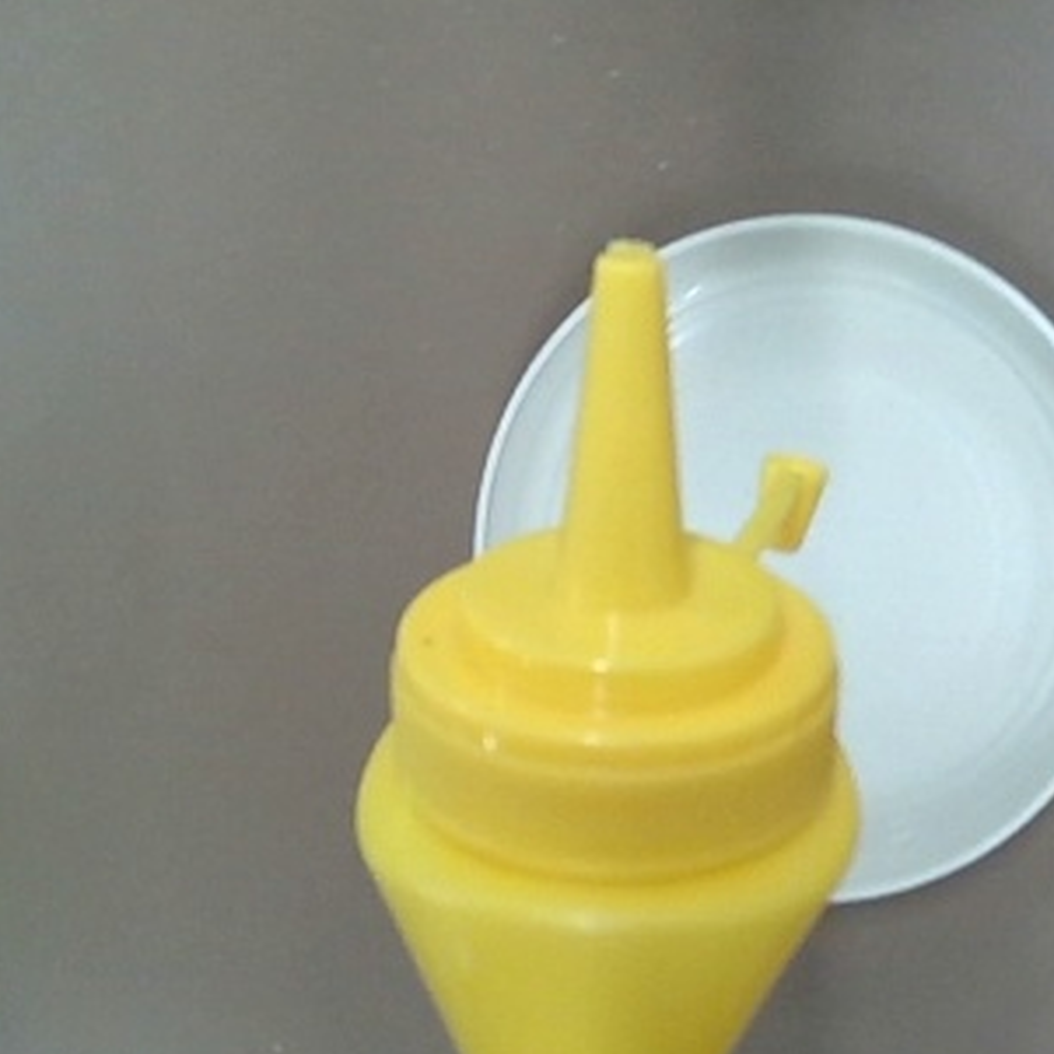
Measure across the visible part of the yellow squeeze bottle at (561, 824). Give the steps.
Physical size ≈ 4.1 cm
Edge pixels: (375, 747), (808, 928)
Size in the image = √((808 − 375)² + (928 − 747)²) = 469 px
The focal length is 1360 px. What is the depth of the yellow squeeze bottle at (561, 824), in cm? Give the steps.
Depth = focal length × physical size / size in the image = 1360 × 4.1 / 469 = 11.9 cm
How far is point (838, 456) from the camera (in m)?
0.402
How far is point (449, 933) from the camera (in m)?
0.112
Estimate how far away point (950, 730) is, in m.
0.400
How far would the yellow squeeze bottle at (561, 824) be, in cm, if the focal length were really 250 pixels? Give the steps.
Depth = focal length × physical size / size in the image = 250 × 4.1 / 469 = 2.2 cm
